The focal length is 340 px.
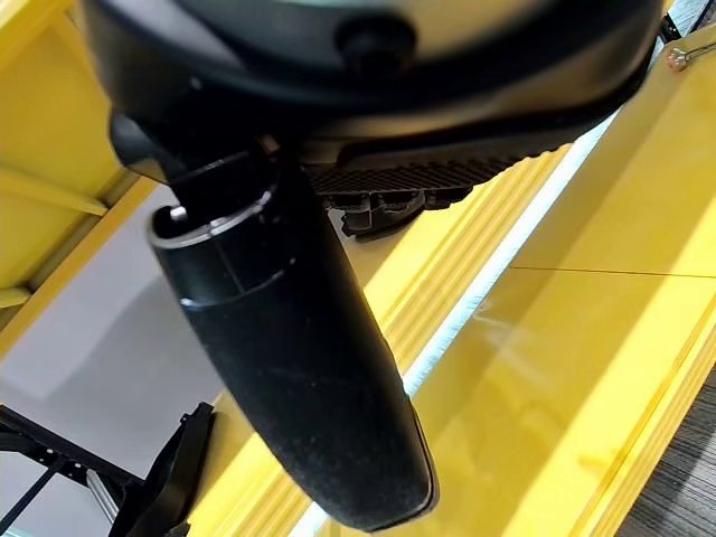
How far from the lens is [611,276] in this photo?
554 millimetres

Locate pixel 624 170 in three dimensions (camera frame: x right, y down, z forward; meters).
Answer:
(0.545, -0.218, 0.691)

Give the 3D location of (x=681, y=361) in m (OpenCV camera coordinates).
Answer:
(0.392, 0.102, 0.407)

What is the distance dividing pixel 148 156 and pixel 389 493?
81 mm

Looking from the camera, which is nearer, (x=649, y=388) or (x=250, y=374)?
(x=250, y=374)

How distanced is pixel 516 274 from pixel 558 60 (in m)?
0.745

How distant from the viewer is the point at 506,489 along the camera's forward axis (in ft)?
1.515

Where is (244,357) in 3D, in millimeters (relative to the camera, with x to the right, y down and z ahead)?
(-21, 14, 61)

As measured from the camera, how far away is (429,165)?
0.214ft

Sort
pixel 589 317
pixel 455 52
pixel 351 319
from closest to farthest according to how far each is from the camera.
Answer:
pixel 455 52 < pixel 351 319 < pixel 589 317

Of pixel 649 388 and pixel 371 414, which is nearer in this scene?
pixel 371 414

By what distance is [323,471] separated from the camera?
6.9 centimetres

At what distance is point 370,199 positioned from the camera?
0.315 ft

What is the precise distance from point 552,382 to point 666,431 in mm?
138

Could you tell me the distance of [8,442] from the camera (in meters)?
0.624

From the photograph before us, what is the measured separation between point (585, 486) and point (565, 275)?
0.355 m

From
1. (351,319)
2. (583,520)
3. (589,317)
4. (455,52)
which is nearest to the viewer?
(455,52)

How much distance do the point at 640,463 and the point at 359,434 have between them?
482mm

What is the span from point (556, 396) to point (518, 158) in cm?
53.1

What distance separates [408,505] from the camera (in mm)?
78

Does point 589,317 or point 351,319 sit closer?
point 351,319

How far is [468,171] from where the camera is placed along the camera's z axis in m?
0.070

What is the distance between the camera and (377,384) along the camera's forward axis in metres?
0.069
